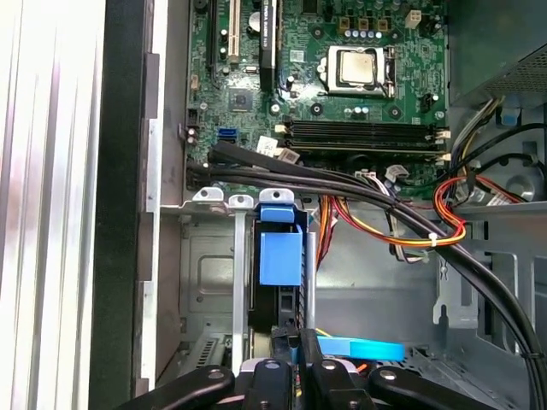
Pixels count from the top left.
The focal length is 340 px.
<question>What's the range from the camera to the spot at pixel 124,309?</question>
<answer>I'd estimate 0.148 m.</answer>
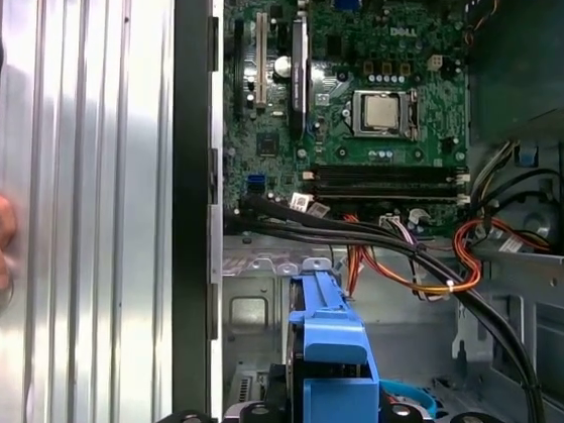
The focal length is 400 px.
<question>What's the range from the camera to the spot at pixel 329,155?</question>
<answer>I'd estimate 0.383 m.</answer>
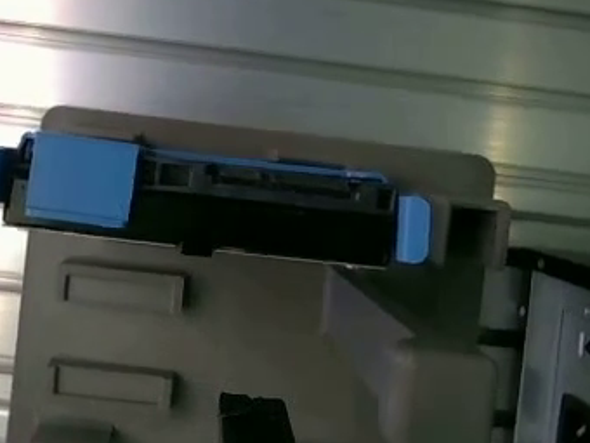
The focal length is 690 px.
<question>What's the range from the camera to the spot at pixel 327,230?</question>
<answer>I'd estimate 0.179 m.</answer>
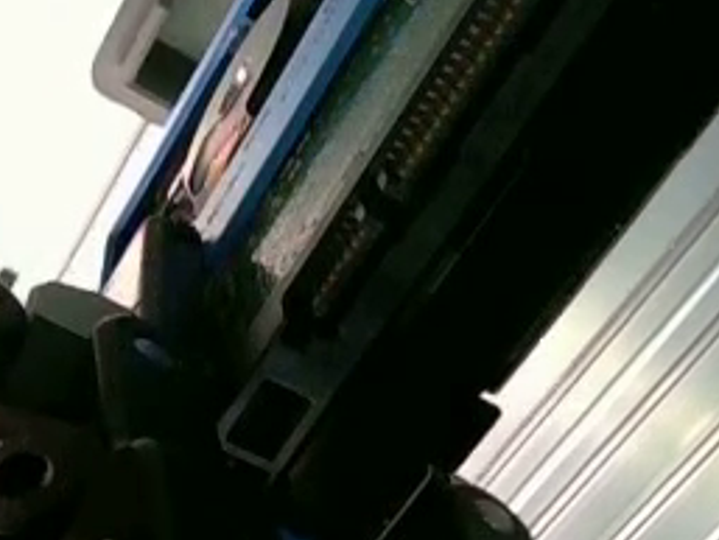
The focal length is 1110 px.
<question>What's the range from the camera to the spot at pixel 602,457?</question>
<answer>I'd estimate 0.531 m.</answer>
